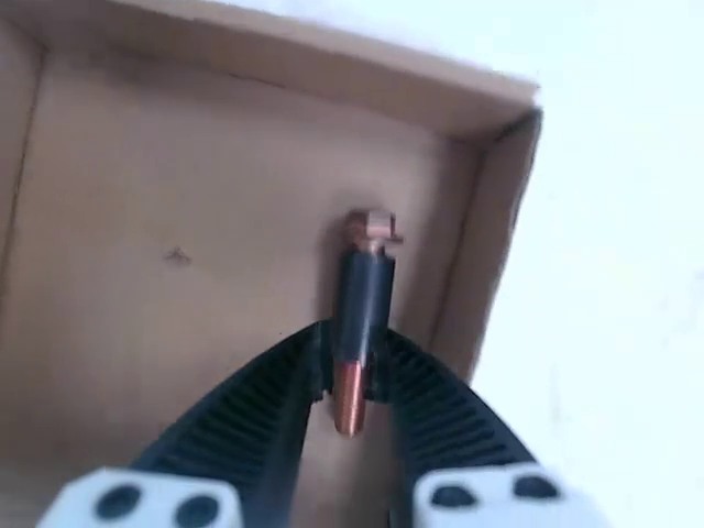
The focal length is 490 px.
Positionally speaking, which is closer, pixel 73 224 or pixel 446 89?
pixel 446 89

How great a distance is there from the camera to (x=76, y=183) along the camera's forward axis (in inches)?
6.49

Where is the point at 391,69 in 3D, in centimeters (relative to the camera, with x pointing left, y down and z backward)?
(-0.7, -5.1, -12.9)

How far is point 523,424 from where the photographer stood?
17.4cm

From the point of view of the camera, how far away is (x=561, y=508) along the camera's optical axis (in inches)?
2.84

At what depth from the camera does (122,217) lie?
166 mm

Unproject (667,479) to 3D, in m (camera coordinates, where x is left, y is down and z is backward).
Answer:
(-0.107, 0.075, -0.174)

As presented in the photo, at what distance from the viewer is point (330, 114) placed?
16.3cm

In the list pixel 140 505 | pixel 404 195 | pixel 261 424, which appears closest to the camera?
pixel 140 505

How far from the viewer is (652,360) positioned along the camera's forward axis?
0.558 ft

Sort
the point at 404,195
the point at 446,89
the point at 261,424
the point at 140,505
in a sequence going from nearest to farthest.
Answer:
the point at 140,505, the point at 261,424, the point at 446,89, the point at 404,195

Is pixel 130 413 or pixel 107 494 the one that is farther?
pixel 130 413

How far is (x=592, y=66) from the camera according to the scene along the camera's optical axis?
0.162 metres

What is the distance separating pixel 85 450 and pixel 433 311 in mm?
131

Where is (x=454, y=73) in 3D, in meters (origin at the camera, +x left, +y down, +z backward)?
(-0.023, -0.049, -0.127)

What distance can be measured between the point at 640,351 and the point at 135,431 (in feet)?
0.579

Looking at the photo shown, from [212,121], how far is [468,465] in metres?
0.132

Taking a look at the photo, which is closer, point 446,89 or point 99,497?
point 99,497

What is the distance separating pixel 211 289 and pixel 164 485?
0.326ft

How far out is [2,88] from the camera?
0.492 ft

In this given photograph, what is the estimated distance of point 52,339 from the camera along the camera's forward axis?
6.72 inches

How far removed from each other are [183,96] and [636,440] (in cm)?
19.3

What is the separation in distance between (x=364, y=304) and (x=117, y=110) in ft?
0.336
